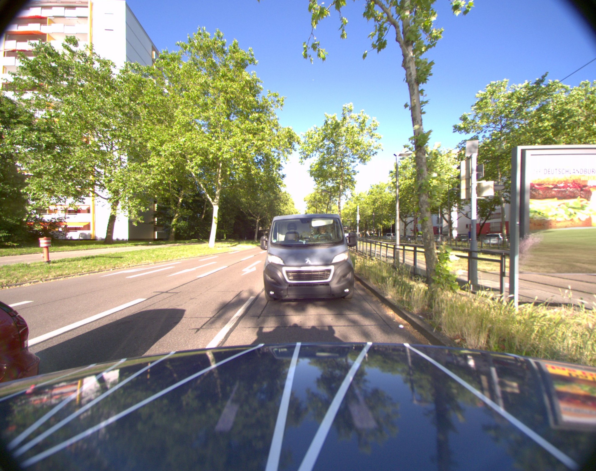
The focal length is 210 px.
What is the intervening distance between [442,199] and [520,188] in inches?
46.6

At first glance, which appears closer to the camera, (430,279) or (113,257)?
(430,279)

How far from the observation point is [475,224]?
18.0 feet

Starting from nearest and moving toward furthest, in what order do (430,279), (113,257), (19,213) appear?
1. (430,279)
2. (113,257)
3. (19,213)

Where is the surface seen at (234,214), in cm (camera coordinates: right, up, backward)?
(-1476, 538, -4777)

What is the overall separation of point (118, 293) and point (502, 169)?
26.9 meters

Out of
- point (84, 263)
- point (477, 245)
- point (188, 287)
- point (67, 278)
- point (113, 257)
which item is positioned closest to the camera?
point (477, 245)

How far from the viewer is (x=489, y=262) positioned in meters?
3.74

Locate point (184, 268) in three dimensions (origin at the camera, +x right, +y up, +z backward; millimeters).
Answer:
(-6555, -1727, -11917)

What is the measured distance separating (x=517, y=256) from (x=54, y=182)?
2348 centimetres

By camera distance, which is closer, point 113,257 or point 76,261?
point 76,261

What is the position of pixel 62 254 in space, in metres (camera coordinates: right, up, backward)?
(-16.11, -1.11, -14.23)

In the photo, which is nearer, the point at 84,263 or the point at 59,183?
the point at 84,263

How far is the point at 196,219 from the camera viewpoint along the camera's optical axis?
40.3 m

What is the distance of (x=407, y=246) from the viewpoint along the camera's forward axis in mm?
24214

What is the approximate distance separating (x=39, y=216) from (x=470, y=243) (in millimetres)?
27570

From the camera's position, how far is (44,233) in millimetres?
17164

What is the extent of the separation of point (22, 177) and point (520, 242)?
25.4m

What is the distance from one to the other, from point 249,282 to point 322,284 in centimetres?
450

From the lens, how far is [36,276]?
827 cm

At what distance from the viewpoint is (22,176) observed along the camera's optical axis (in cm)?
1442

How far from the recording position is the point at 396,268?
7.63 m

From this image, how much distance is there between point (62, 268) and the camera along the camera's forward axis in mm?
9897
